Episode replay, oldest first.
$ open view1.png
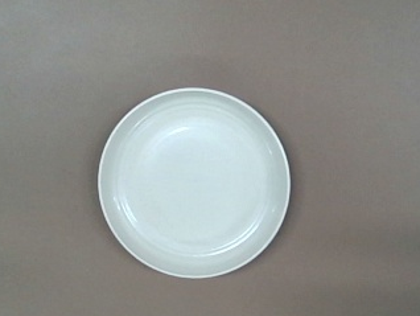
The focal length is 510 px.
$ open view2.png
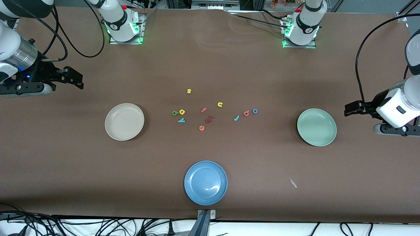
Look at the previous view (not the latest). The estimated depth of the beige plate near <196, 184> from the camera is five hundred forty-seven millimetres.
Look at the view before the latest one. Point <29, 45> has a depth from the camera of five hundred forty-nine millimetres.
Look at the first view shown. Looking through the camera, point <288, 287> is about five hundred fifty-six millimetres away.
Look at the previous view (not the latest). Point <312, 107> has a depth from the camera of five hundred thirty-seven millimetres.
